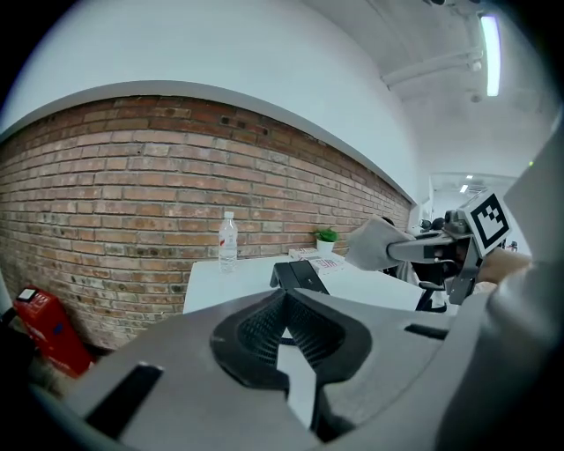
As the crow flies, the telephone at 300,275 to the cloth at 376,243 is 22cm.
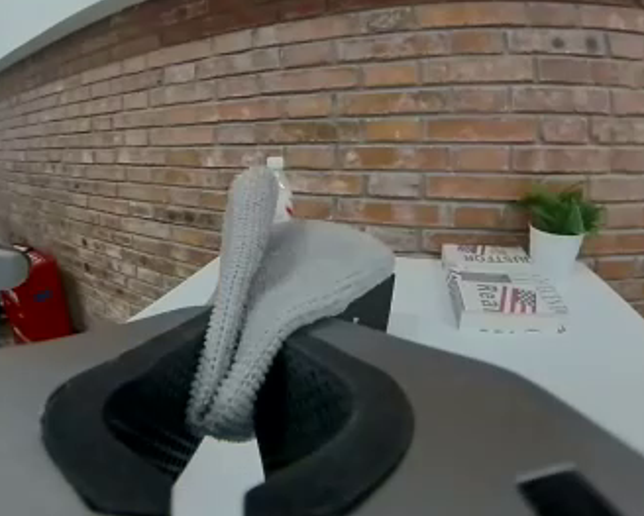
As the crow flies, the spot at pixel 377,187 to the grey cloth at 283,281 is 58cm.
